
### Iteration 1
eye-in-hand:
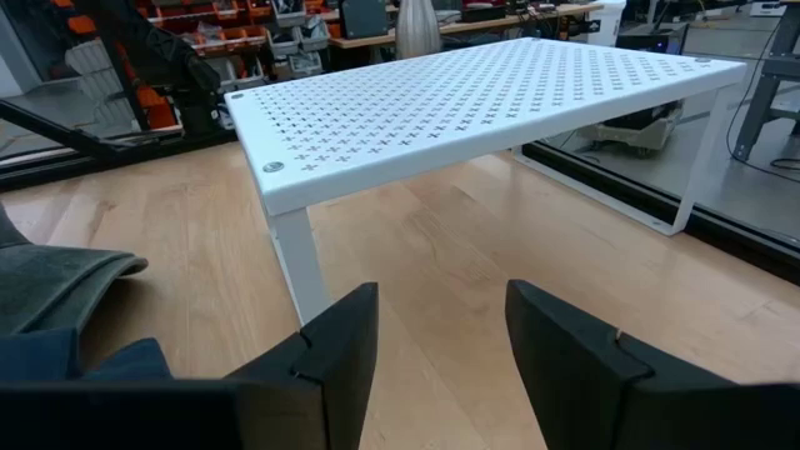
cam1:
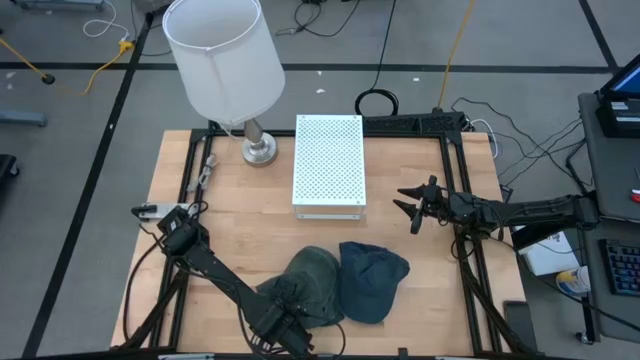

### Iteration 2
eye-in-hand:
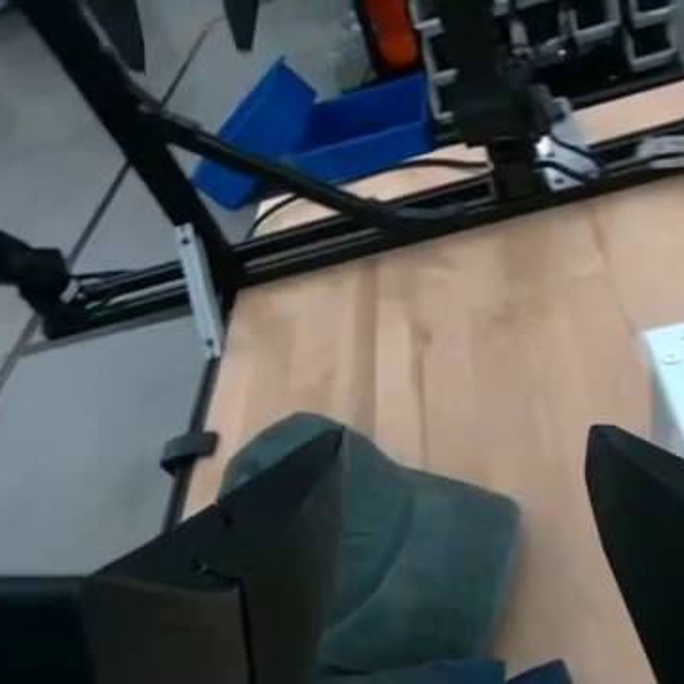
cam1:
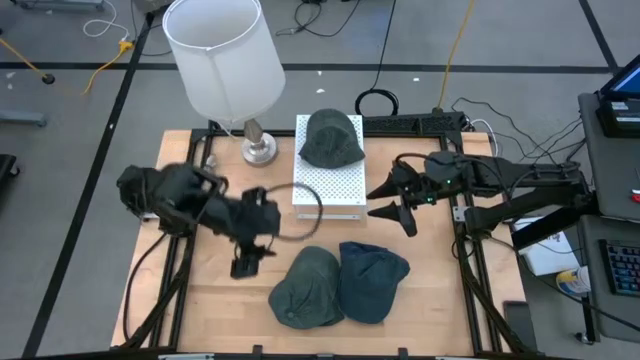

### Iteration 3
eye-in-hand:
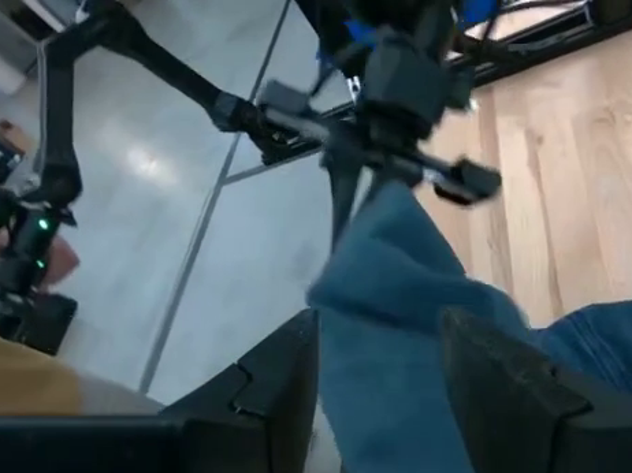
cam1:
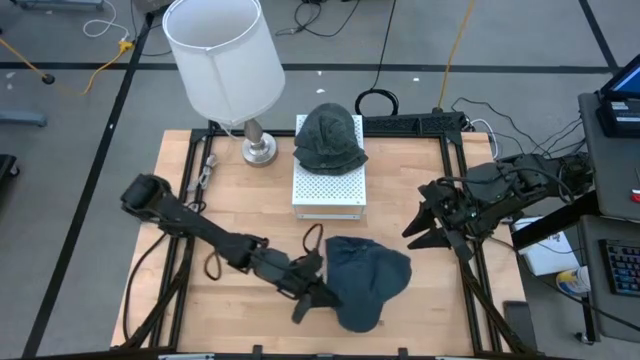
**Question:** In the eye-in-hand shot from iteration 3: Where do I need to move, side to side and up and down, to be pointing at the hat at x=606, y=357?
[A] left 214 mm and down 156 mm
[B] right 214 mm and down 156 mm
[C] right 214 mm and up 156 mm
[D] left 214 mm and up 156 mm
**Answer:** B

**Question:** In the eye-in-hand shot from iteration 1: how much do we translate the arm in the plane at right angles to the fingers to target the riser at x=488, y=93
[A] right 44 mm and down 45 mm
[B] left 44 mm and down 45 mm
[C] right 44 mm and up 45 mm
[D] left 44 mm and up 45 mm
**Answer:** C

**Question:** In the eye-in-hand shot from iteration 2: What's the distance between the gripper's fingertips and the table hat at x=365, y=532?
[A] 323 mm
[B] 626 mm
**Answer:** A

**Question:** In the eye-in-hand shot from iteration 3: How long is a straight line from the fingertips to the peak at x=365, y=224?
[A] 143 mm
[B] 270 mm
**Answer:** A

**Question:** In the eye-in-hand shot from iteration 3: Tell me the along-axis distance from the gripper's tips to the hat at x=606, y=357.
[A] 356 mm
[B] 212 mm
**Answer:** B

